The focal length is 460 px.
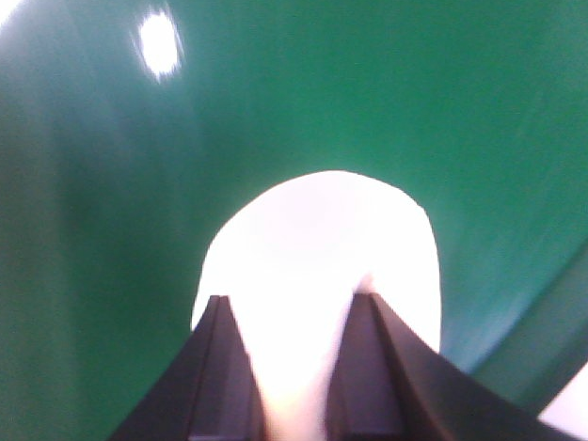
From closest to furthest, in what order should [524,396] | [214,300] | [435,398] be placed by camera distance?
[435,398] < [214,300] < [524,396]

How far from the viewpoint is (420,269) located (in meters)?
0.132

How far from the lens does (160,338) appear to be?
0.238m

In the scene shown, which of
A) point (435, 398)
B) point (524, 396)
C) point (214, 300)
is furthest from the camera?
point (524, 396)

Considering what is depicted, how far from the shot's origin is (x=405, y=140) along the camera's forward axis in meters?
0.242

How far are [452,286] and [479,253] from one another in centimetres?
2.1

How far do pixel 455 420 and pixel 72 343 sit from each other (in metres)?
0.222

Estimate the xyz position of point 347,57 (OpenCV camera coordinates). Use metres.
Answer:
(0.029, -0.088, 0.250)

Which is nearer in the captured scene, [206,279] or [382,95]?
[206,279]

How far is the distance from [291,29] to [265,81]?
32 mm

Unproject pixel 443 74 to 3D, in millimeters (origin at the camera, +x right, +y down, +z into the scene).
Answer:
(79, -77, 246)

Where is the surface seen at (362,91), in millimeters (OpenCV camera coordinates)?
(37, -69, 247)

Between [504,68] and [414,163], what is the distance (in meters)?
0.070

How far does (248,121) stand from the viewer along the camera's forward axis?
249mm

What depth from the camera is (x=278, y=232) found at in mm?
111

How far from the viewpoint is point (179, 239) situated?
0.805 feet

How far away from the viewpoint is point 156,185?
0.819 feet

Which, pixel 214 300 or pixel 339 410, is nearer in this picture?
pixel 339 410

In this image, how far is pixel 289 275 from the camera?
0.352 ft

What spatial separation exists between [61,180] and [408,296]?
20.8cm

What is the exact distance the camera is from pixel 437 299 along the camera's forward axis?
221 mm

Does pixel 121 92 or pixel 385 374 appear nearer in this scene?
pixel 385 374
